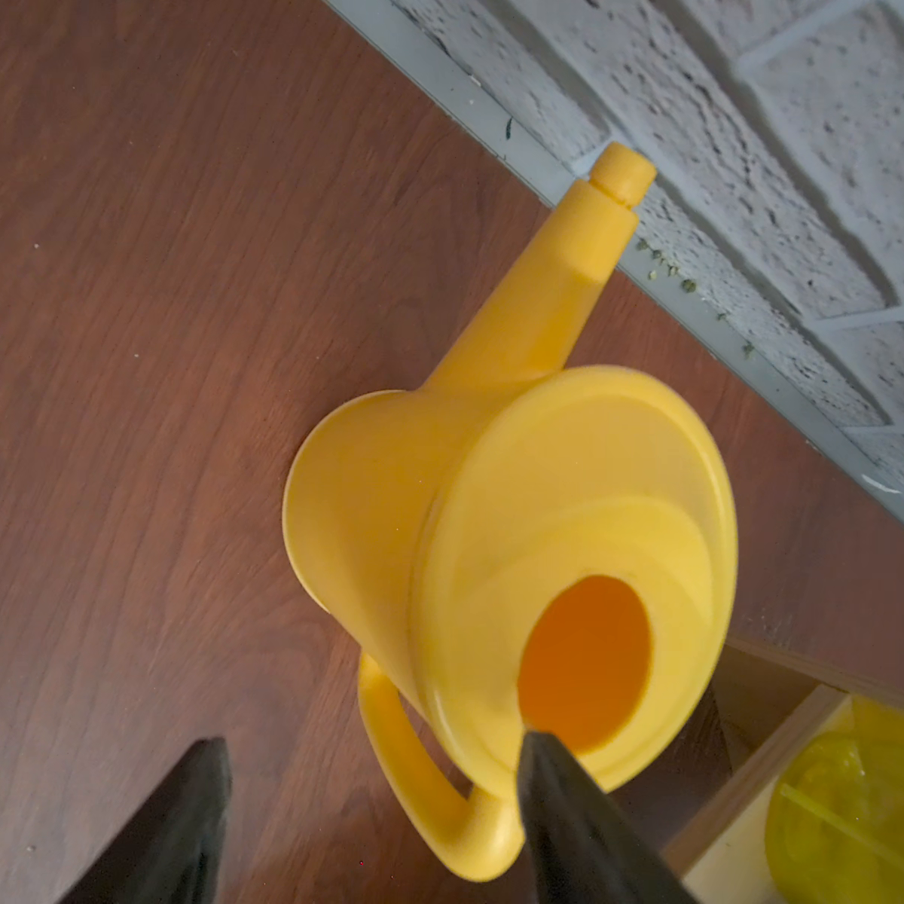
(1) how much do we shift the wrist sideways to center the fingers on the watering can at (528, 548)
Measure in cm.
Solution: right: 2.9
(2) Does pointing the jaws straight at the watering can at (528, 548) require an upward or a downward shift in the gripper camera image?
Solution: up
(3) How far in the gripper's pointing direction does the watering can at (528, 548) lie beyond the fingertips, in cm?
Solution: 2.0
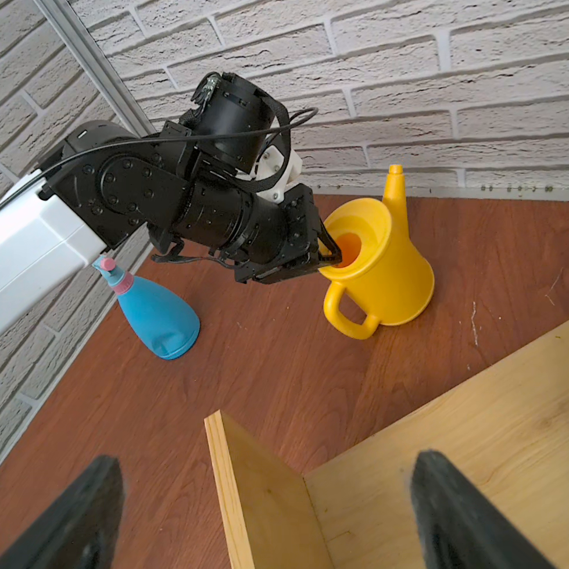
(4) how much do we shift the wrist sideways to center the fingers on the yellow watering can
Measure in cm.
Solution: right: 11.8
(5) How far in the gripper's pointing direction does the yellow watering can lie beyond the fingertips, in cm?
Solution: 30.4
